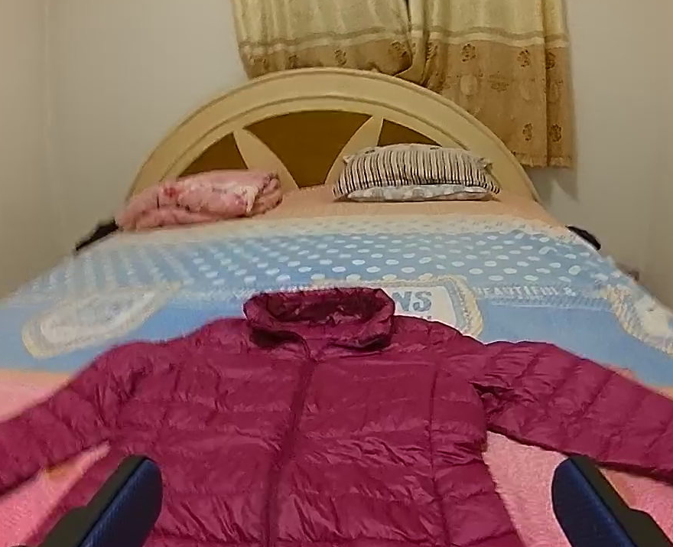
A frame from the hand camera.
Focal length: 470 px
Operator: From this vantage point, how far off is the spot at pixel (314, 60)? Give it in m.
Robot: 1.91 metres
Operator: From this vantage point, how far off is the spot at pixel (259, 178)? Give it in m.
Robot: 1.76 metres
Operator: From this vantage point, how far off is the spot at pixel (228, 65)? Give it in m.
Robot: 1.95 metres
